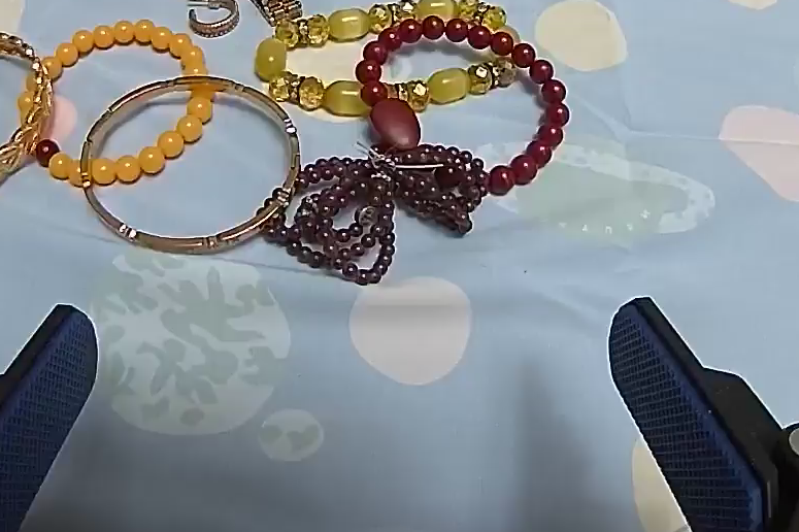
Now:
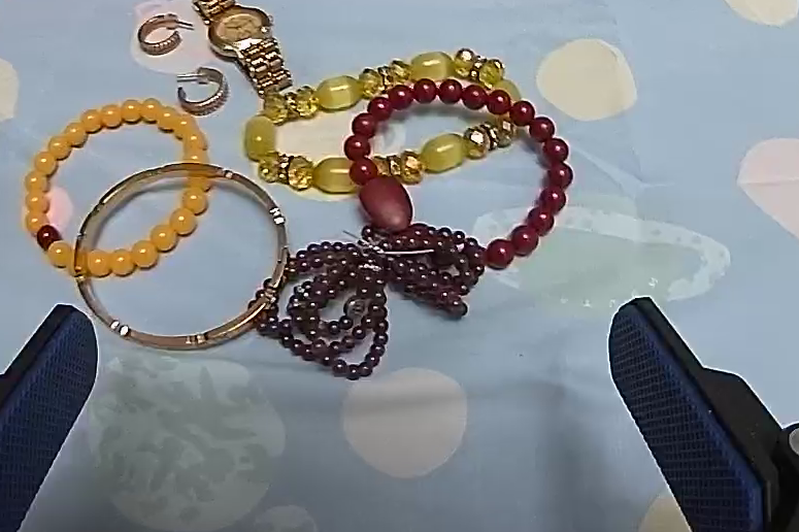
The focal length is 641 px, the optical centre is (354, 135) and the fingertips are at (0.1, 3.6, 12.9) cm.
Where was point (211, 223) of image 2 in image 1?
[218, 134]
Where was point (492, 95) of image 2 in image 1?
[496, 36]
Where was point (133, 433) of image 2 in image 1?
[135, 334]
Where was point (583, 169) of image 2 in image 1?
[578, 111]
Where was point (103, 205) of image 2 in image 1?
[110, 115]
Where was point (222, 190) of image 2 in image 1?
[230, 105]
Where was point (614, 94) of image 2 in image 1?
[607, 49]
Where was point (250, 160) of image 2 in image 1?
[259, 79]
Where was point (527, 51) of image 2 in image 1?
[526, 4]
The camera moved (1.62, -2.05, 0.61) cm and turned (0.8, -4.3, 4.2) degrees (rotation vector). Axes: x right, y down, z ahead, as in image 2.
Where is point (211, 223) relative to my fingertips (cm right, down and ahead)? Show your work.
In image 1: (218, 134)
Lens distortion: small
With the camera's turn undone = (218, 134) rotated by (-0.8, 4.3, -4.2) degrees = (268, 151)
Shift in y = 151 − 223 = -72 px
Pixels from centre = 151 − 135 = 16 px
Depth = (focal length × move down − pixels from centre × move ahead) ÷ shift = (641 × (-2.05) − 16 × 0.61) ÷ (-72) = (-1314.05 − 9.76) ÷ (-72) = -1323.81 ÷ (-72) = 18.4 cm
Right of the camera = (x − centre x) × depth ÷ focal length = (211 − 354) × 18.4 ÷ 641 = -4.1 cm
Down from the camera = (y − centre y) × depth ÷ focal length = (223 − 135) × 18.4 ÷ 641 = 2.5 cm
From the fingertips = (right, down, depth) − fingertips = (-4.1, 2.5, 18.4) − (0.1, 3.6, 12.9) = (-4.2, -1.1, 5.5) cm
Between the fingers? no
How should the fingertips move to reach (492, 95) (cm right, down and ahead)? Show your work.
In image 1: (496, 36)
Lens distortion: small
With the camera's turn undone = (496, 36) rotated by (-0.8, 4.3, -4.2) degrees = (539, 31)
Shift in y = 31 − 95 = -64 px
Pixels from centre = 31 − 135 = -104 px
Depth = (focal length × move down − pixels from centre × move ahead) ÷ shift = (641 × (-2.05) − (-104) × 0.61) ÷ (-64) = (-1314.05 − (-63.44)) ÷ (-64) = -1250.61 ÷ (-64) = 19.5 cm
Right of the camera = (x − centre x) × depth ÷ focal length = (492 − 354) × 19.5 ÷ 641 = 4.2 cm
Down from the camera = (y − centre y) × depth ÷ focal length = (95 − 135) × 19.5 ÷ 641 = -1.2 cm
From the fingertips = (right, down, depth) − fingertips = (4.2, -1.2, 19.5) − (0.1, 3.6, 12.9) = (4.1, -4.8, 6.6) cm
Between the fingers? no
